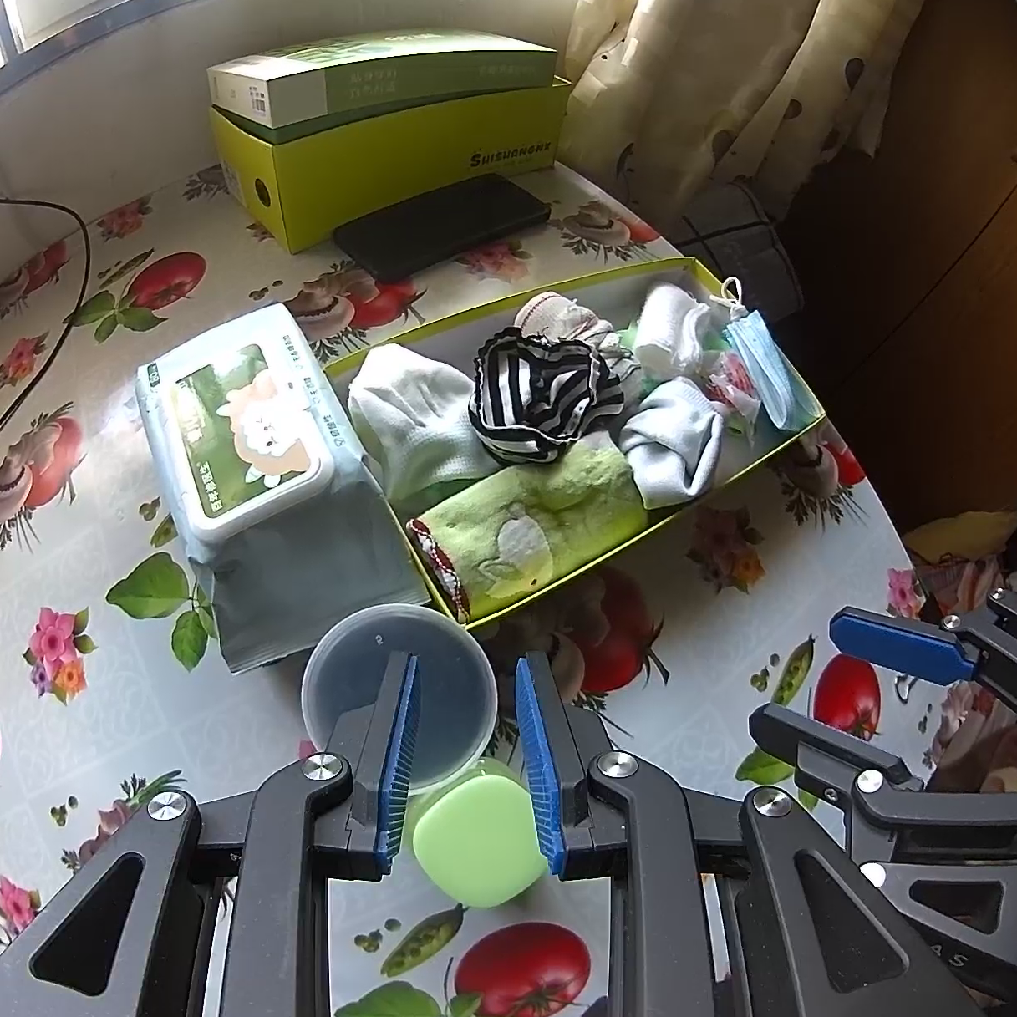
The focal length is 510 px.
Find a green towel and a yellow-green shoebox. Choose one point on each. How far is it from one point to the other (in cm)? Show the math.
Green towel: pixel (515, 532), depth ≈ 22.4 cm
Yellow-green shoebox: pixel (306, 185), depth ≈ 28.0 cm
Difference across the image ≈ 27.2 cm
Depth difference = 28.0 - 22.4 = 5.6 cm
Distance = √(difference across the image² + depth difference²) = √(27.2² + 5.6²) = 27.8 cm
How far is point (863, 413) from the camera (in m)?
0.776
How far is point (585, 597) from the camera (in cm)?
25.5
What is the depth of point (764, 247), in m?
0.596
